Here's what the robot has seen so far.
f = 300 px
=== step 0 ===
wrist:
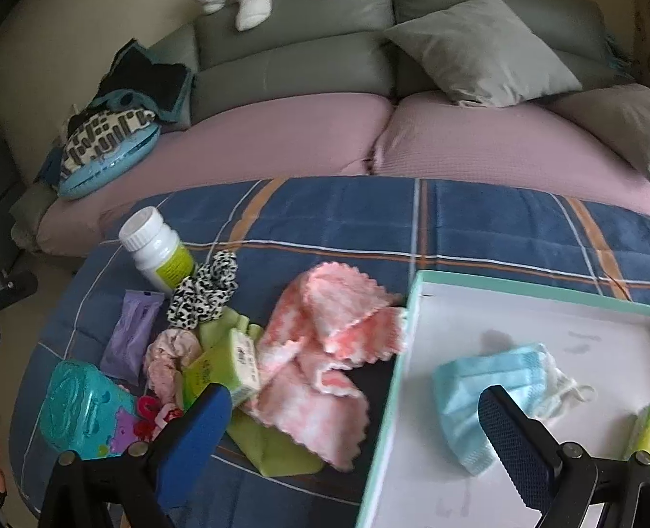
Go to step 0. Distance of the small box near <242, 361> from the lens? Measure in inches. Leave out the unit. 7.0
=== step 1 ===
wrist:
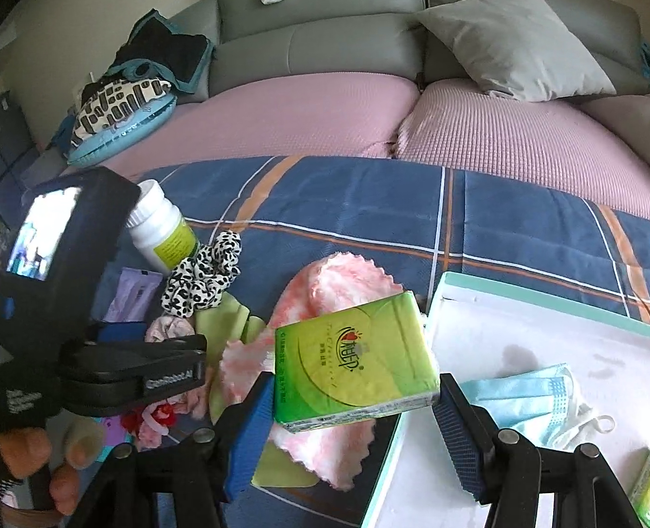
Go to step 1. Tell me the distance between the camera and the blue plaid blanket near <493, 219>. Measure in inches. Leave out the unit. 10.0
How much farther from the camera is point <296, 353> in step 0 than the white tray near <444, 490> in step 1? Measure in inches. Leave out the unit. 2.9
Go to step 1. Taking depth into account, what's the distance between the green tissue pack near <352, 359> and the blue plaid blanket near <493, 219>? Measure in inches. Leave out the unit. 9.0
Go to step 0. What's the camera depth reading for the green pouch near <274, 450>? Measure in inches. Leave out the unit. 6.8
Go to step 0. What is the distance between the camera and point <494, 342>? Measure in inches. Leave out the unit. 7.6
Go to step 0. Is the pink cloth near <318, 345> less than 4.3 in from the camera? no
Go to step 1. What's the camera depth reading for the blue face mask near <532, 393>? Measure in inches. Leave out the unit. 5.0
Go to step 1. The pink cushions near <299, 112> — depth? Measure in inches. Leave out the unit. 21.0
